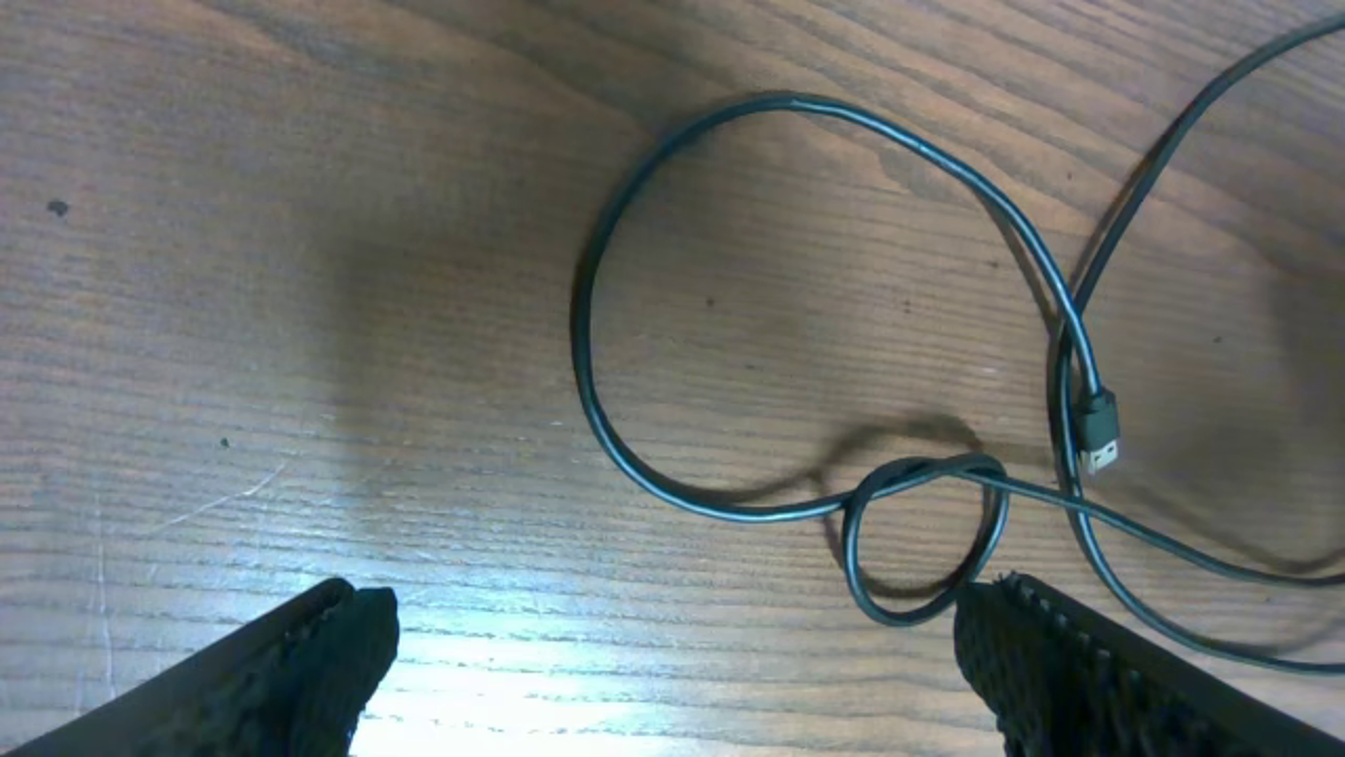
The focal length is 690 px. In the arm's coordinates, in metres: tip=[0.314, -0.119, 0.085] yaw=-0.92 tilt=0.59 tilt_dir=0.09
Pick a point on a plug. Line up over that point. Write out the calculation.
Plug: at (1095, 438)
Spot straight below the gripper: (556, 515)
Offset right in the image ~ 0.179 m
Offset up in the image ~ 0.020 m
Image right, in the arm's axes = (cos(yaw), sin(yaw)) = (cos(-0.92), sin(-0.92)) = (0.606, -0.796)
Image up, in the arm's axes = (-sin(yaw), cos(yaw)) = (0.796, 0.606)
Move = offset right * image right + offset up * image up = 0.179 * (0.606, -0.796) + 0.020 * (0.796, 0.606) = (0.124, -0.130) m
Goal = tip + move = (0.314, -0.119) + (0.124, -0.130) = (0.438, -0.249) m
Length of the move = sqrt(0.124**2 + (-0.130)**2) = 0.180 m
Lined up already (within 0.02 m)? 0.180 >= 0.02, so no
